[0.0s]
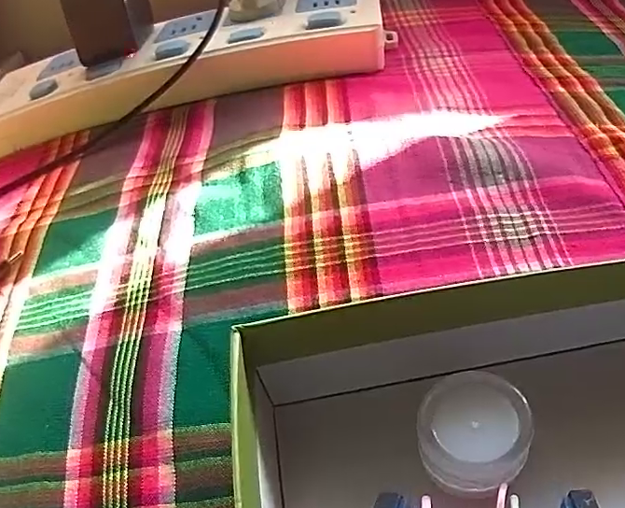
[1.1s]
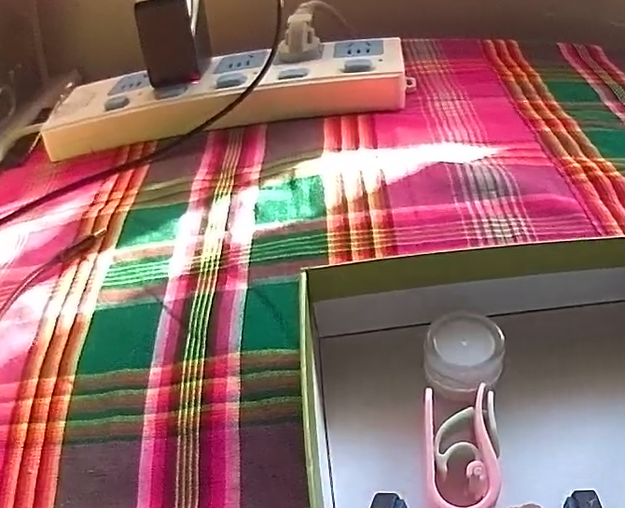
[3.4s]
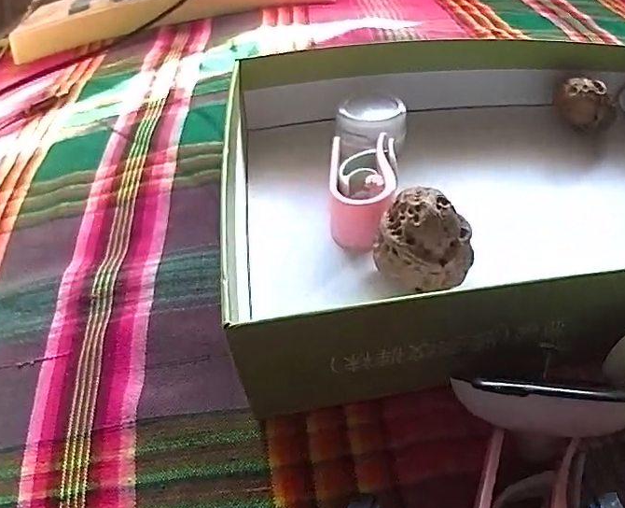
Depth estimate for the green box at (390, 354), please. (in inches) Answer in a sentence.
Measured from the camera, the green box at (390, 354) is 5.1 in away.

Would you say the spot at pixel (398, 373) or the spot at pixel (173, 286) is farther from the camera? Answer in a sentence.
Between the spot at pixel (173, 286) and the spot at pixel (398, 373), the one that lies farther from the camera is the spot at pixel (173, 286).

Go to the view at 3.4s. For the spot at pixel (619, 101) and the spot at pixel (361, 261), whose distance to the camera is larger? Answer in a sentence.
Comparing the spot at pixel (619, 101) with the spot at pixel (361, 261), the object at greater depth is the spot at pixel (619, 101).

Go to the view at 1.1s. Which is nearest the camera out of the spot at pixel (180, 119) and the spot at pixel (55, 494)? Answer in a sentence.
Between the spot at pixel (55, 494) and the spot at pixel (180, 119), the nearer to the camera turns out to be the spot at pixel (55, 494).

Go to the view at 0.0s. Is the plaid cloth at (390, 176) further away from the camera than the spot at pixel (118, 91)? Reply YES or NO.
NO.

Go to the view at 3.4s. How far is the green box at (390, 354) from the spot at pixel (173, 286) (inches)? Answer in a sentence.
The real-world distance between the green box at (390, 354) and the spot at pixel (173, 286) is approximately 3.4 in.

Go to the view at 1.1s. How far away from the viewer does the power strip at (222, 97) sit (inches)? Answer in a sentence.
Seen from the camera, the power strip at (222, 97) lies at a depth of 14.2 in.

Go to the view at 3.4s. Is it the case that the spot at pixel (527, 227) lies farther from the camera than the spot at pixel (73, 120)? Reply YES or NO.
NO.

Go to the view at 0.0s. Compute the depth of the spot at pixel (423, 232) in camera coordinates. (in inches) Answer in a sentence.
The camera depth at the spot at pixel (423, 232) is 7.7 in.

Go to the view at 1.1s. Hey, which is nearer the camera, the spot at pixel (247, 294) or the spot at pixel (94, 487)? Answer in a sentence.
Measured from the camera, the closer of the spot at pixel (247, 294) and the spot at pixel (94, 487) is the spot at pixel (94, 487).

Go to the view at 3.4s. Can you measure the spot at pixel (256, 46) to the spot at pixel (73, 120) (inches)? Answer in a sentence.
The segment joining the spot at pixel (256, 46) and the spot at pixel (73, 120) has a length of 4.4 in.

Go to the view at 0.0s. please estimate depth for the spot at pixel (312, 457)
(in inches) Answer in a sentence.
In camera coordinates, the spot at pixel (312, 457) has a depth of 5.6 in.

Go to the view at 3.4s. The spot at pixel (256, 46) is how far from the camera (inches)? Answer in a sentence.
Along the camera's viewing axis, the spot at pixel (256, 46) is 13.0 in out.

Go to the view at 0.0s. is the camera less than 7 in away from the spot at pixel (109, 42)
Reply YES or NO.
NO.

